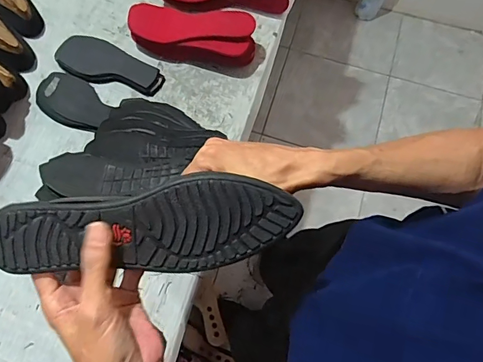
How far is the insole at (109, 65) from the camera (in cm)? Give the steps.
Edge pixels: (60, 45), (160, 88)
Physical size ≈ 21.6 cm
Apparent size = √((160 - 60)² + (88 - 45)²) = 109 px
Focal length ≈ 430 px
Depth = focal length × physical size / apparent size = 430 × 21.6 / 109 = 85.2 cm
